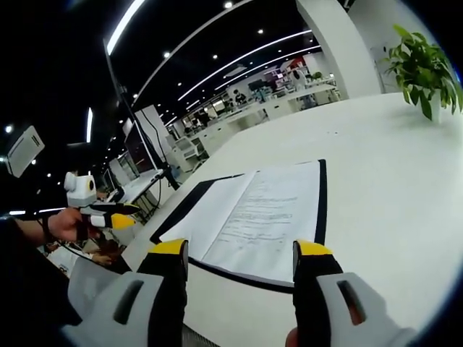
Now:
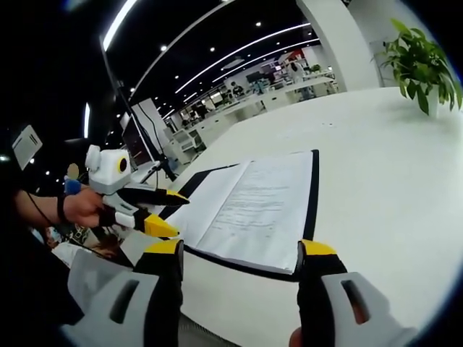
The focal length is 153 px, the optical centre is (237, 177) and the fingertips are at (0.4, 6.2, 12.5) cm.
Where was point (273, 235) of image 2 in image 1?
[283, 249]
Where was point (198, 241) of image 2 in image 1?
[204, 254]
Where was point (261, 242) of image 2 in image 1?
[271, 256]
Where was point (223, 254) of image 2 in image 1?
[231, 268]
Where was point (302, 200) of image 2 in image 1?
[311, 212]
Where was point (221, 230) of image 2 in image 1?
[228, 243]
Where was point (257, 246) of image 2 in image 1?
[267, 260]
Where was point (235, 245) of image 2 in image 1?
[243, 259]
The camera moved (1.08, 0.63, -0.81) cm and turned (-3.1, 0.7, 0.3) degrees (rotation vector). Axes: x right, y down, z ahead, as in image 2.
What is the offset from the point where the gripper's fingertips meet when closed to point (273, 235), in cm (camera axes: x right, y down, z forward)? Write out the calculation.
Same point in image 1: (283, 249)
Lens distortion: too large to triangulate
Depth: about 21.3 cm
Right of the camera: about 5.3 cm
Down from the camera: about 8.8 cm
Offset = (right, down, depth) - fingertips = (5.3, 8.8, 21.3) - (0.4, 6.2, 12.5) = (4.9, 2.6, 8.8) cm
Would the fingertips close on that exact spot? no
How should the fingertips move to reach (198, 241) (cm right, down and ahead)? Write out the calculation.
Same point in image 1: (204, 254)
Lens distortion: too large to triangulate
Depth: about 27.6 cm
Right of the camera: about -7.7 cm
Down from the camera: about 12.8 cm
Offset = (right, down, depth) - fingertips = (-7.7, 12.8, 27.6) - (0.4, 6.2, 12.5) = (-8.1, 6.6, 15.1) cm
Would the fingertips close on that exact spot? no
